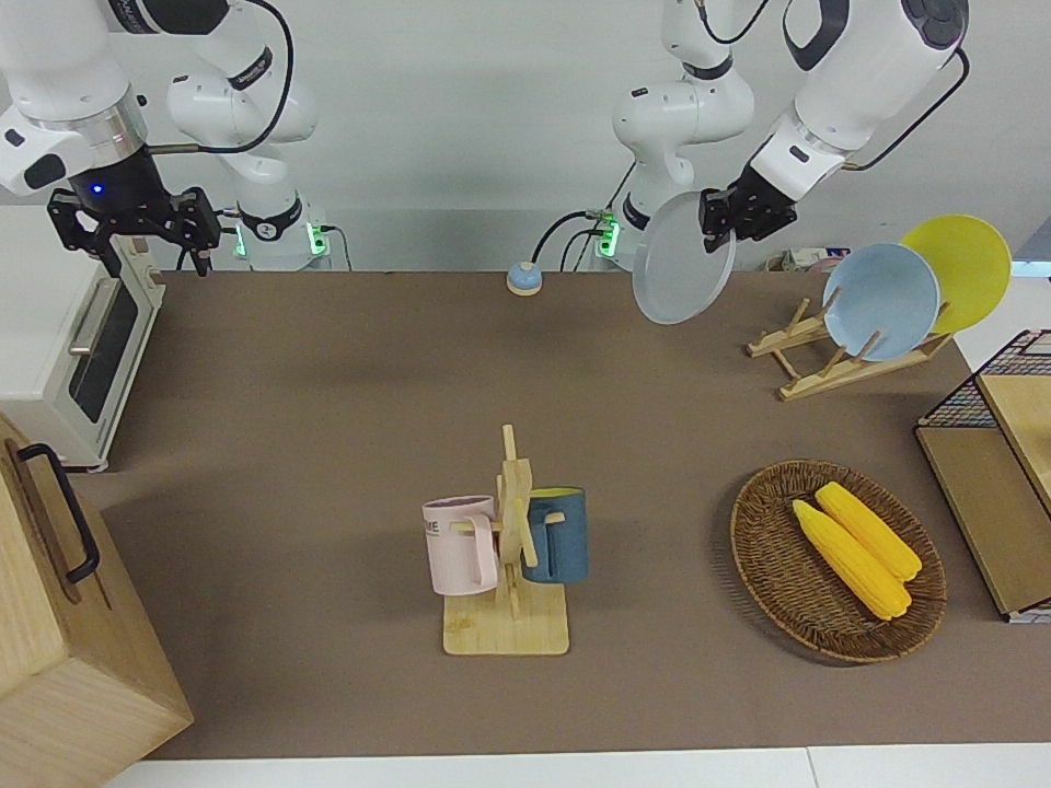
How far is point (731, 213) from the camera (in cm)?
82.6
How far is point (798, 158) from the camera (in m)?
0.693
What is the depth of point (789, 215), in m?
0.836
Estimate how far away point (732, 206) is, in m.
0.811
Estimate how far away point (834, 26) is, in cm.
64.3
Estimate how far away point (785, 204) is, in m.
0.775
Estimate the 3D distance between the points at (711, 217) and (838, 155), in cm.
15.8
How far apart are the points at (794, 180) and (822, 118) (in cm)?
6.3
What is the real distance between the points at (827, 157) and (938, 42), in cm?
13.1
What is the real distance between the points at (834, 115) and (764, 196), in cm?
11.8
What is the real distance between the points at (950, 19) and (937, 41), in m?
0.025
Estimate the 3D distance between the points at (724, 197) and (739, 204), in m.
0.021
